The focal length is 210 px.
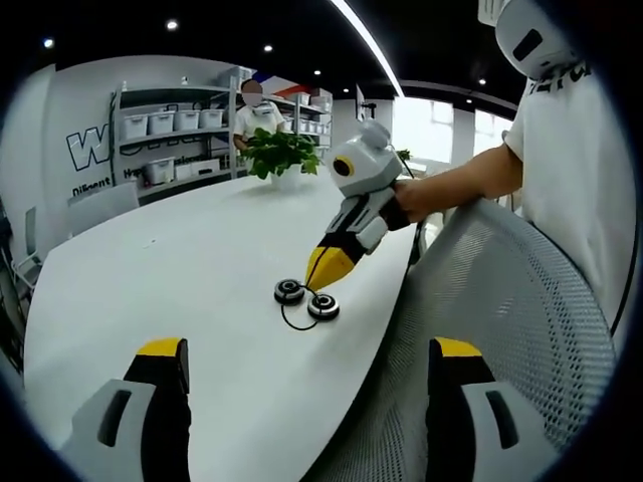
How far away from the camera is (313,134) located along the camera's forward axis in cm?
396.2

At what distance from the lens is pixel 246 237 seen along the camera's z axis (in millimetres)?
495

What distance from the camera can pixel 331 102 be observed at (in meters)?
4.23

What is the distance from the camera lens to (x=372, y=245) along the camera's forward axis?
204 mm

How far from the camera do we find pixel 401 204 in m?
0.24

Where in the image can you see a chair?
(502, 301)

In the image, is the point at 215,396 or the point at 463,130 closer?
the point at 215,396

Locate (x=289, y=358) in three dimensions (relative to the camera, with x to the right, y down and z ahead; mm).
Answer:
(-31, 128, 213)

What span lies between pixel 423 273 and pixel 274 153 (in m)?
0.79

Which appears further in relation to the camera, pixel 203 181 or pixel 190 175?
pixel 203 181

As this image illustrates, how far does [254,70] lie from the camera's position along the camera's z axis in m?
2.76

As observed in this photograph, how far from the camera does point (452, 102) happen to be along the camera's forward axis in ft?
12.44

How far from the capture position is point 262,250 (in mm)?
438

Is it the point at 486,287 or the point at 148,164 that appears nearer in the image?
the point at 486,287

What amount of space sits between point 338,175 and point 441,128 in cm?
589.6

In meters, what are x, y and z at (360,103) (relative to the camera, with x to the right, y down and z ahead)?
(0.431, -1.426, 1.773)

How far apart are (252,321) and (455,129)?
6.12 meters

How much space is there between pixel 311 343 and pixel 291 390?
0.07 m
